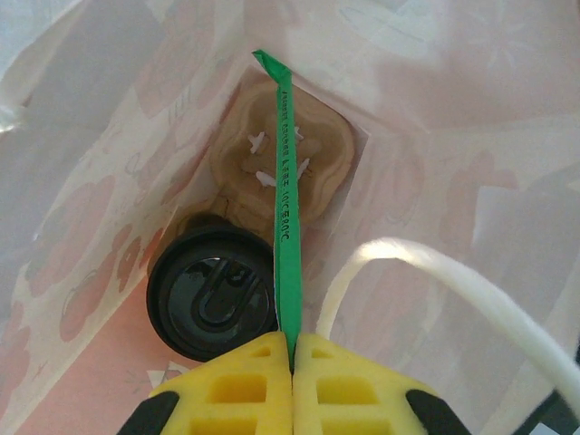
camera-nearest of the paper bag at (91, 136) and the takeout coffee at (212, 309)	the paper bag
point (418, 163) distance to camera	18.4 cm
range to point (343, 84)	19.3 cm
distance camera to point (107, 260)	21.5 cm
